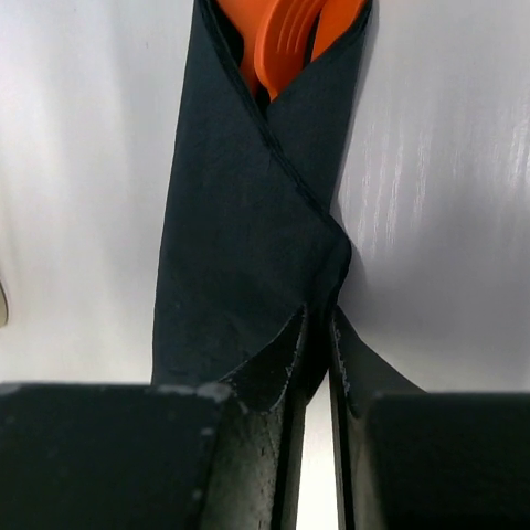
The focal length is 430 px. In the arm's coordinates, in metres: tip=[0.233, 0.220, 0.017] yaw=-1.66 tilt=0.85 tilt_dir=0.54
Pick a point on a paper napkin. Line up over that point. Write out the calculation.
Paper napkin: pixel (248, 244)
Where the gripper would land: (318, 316)
Error right in the image ~ -0.024 m
Error up in the image ~ 0.024 m
Image right, in the arm's axes = (cos(yaw), sin(yaw)) = (cos(-1.66), sin(-1.66)) = (-0.089, -0.996)
Image up, in the arm's axes = (-sin(yaw), cos(yaw)) = (0.996, -0.089)
Move = error right * image right + error up * image up = -0.024 * (-0.089, -0.996) + 0.024 * (0.996, -0.089) = (0.026, 0.022) m
Target = tip + move = (0.233, 0.220) + (0.026, 0.022) = (0.259, 0.242) m
Distance to move = sqrt(0.026**2 + 0.022**2) = 0.034 m
Lined up to begin with (within 0.02 m)? 0.034 >= 0.02, so no
